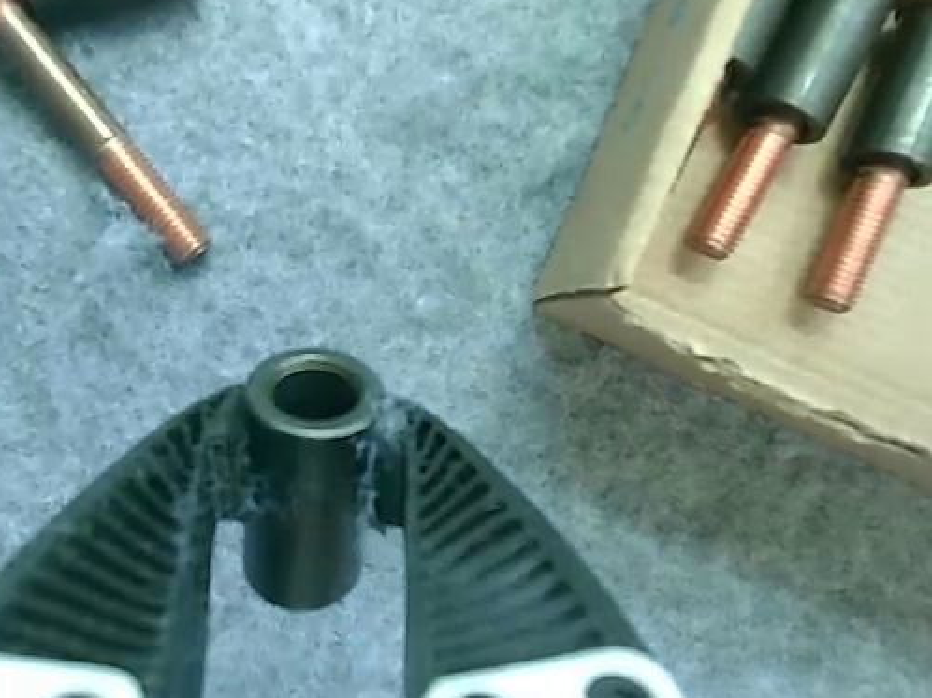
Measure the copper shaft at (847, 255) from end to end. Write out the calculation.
Physical span ≈ 3.1 cm
Edges: (824, 307), (887, 167)
Span in pixels = √((887 - 824)² + (307 - 167)²) = 154 px
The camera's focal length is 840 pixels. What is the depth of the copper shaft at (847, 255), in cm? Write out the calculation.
Depth = focal length · physical span / span in pixels = 840 · 3.1 / 154 = 16.9 cm
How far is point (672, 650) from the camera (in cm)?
17.5
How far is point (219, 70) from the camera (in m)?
0.18
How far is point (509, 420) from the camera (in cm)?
17.9
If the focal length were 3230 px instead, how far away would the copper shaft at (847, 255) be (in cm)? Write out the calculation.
Depth = focal length · physical span / span in pixels = 3230 · 3.1 / 154 = 65.0 cm
